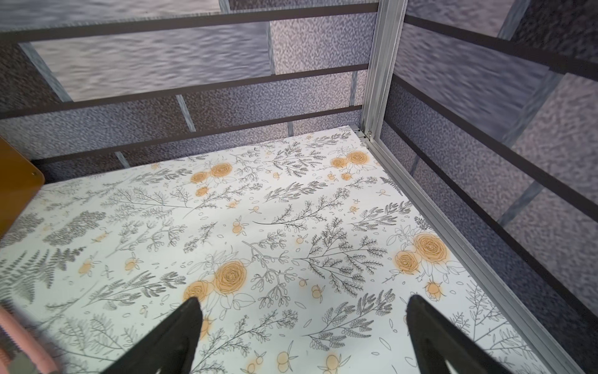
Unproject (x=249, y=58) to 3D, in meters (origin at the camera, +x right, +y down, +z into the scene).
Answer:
(-0.099, -0.232, 0.400)

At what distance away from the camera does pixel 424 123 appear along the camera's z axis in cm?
38.7

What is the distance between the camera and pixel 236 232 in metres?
0.303

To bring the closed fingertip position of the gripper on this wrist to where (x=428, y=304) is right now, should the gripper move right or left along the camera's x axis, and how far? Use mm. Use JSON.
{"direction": "right", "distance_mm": 49}

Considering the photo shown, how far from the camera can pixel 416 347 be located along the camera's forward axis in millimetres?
79

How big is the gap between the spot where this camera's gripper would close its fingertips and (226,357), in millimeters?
168

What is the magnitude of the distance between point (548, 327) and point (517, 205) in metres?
0.136

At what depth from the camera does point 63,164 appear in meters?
0.414

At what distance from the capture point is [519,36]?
0.234 m

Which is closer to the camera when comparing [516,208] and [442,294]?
[442,294]

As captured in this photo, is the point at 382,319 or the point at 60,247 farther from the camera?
the point at 60,247

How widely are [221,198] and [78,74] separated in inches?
12.07

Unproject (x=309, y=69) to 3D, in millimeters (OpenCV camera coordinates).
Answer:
(17, -234, 439)

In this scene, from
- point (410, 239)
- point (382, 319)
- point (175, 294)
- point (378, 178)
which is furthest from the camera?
point (378, 178)

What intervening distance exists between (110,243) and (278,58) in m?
0.402

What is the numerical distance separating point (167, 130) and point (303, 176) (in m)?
0.303

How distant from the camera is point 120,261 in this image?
0.279m

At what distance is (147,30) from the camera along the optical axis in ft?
1.112

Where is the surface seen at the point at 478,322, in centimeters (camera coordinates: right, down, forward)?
(18.2, 12.9, 21.5)

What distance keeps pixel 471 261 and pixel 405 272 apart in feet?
0.438

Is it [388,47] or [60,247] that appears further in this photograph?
[388,47]

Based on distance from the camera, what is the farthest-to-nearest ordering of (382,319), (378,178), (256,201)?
(378,178)
(256,201)
(382,319)

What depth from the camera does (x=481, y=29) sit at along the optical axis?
0.270 m

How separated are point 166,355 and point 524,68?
0.384m

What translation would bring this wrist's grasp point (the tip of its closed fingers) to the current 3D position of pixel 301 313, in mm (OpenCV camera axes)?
(-1, 77, 134)

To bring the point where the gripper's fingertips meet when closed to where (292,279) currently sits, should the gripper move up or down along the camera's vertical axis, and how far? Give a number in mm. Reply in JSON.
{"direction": "down", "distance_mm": 52}

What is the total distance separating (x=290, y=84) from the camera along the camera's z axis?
448mm
